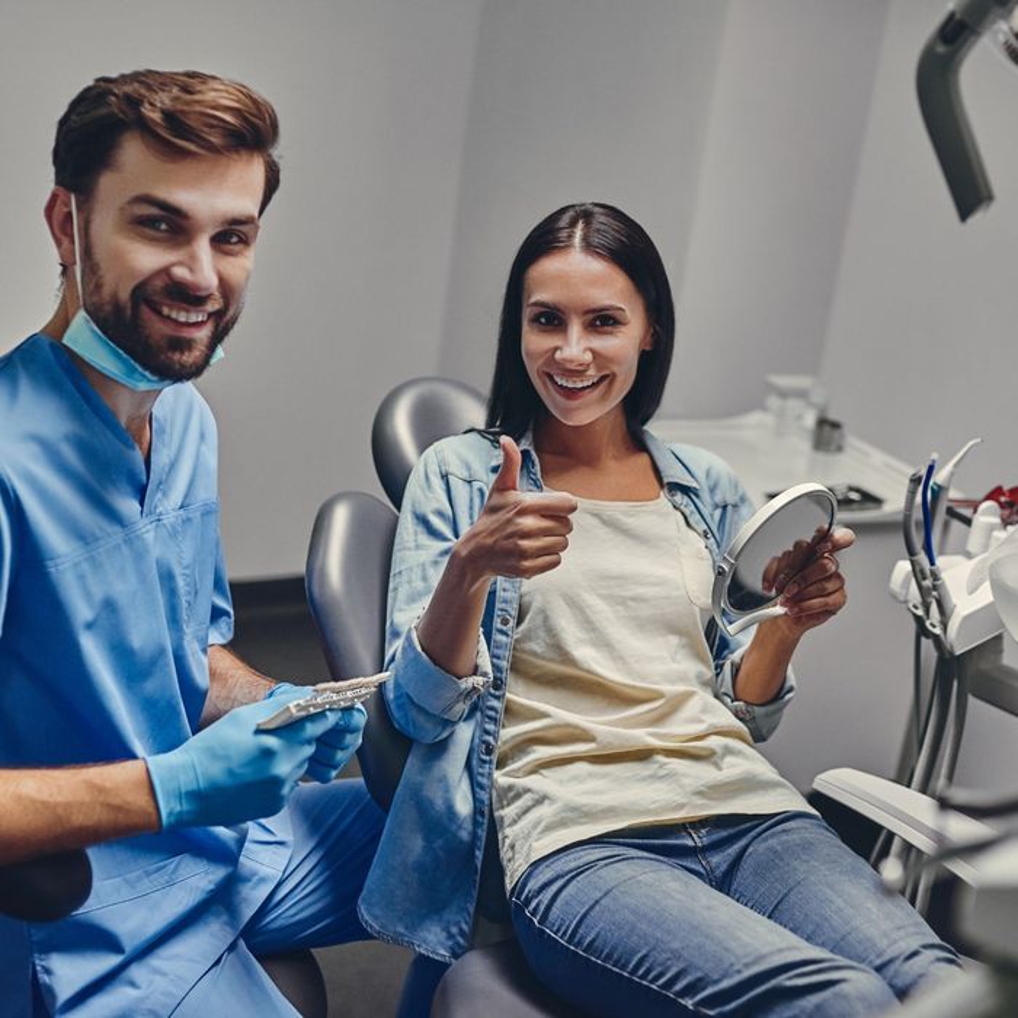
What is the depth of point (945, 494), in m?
1.902
